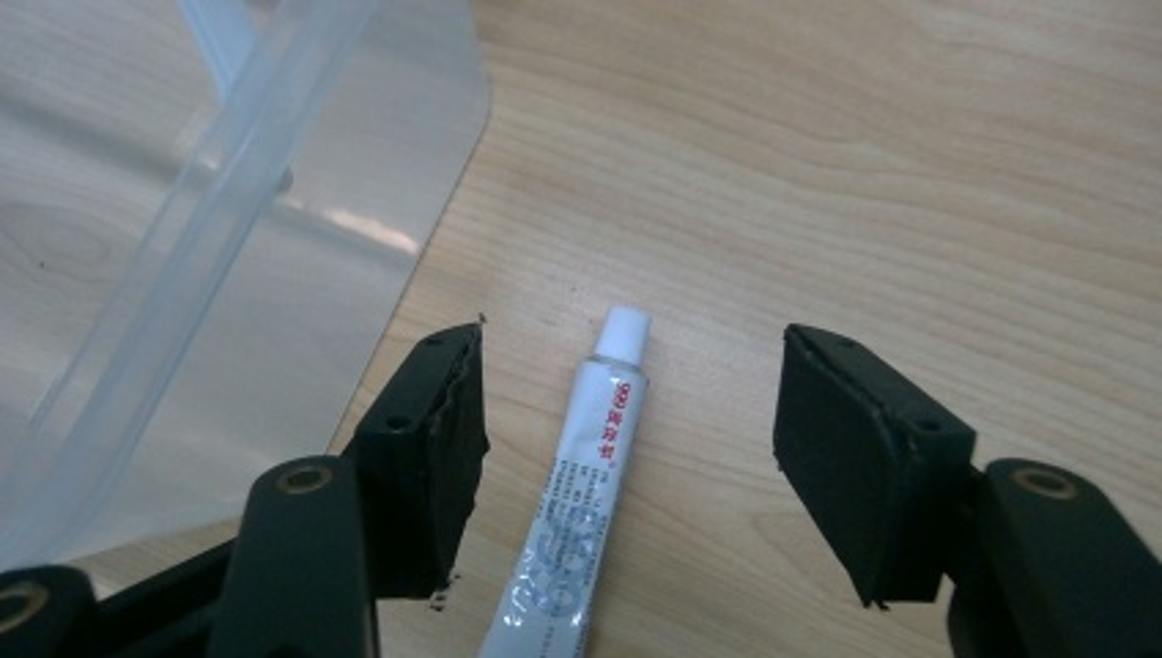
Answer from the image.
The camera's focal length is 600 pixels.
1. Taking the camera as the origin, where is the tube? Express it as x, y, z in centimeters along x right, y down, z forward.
[-1.0, 7.8, 16.4]
